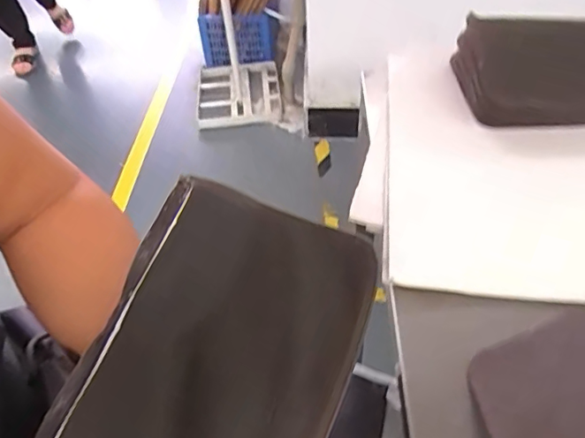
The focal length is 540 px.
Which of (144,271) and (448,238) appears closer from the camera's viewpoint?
(144,271)

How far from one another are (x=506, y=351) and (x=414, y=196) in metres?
0.249

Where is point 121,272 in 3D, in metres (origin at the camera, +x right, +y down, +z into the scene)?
(-0.124, 0.039, 0.393)

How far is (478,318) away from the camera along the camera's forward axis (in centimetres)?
40.0

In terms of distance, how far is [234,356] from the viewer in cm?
32.9

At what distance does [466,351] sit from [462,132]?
0.230 metres

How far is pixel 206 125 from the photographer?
1816mm

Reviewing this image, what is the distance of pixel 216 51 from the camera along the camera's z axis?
1.984 metres

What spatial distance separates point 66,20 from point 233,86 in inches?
37.58

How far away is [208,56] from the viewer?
201.9cm

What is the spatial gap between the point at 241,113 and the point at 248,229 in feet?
4.987

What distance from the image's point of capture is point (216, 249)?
0.353 meters

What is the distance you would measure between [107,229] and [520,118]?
1.298 feet

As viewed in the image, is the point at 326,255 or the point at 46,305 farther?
the point at 46,305

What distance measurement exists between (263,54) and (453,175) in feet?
5.150

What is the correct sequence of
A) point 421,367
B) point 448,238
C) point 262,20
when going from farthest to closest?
point 262,20 > point 448,238 > point 421,367

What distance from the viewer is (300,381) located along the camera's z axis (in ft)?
1.005

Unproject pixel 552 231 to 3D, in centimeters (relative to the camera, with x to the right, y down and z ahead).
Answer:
(25.8, 1.3, 53.6)

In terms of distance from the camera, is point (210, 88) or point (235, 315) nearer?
point (235, 315)

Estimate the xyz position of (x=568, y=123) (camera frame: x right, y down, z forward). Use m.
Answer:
(0.270, -0.094, 0.529)

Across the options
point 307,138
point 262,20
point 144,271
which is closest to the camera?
point 144,271

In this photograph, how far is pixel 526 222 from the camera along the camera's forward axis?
53.3 cm

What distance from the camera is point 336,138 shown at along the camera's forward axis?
1.657 metres
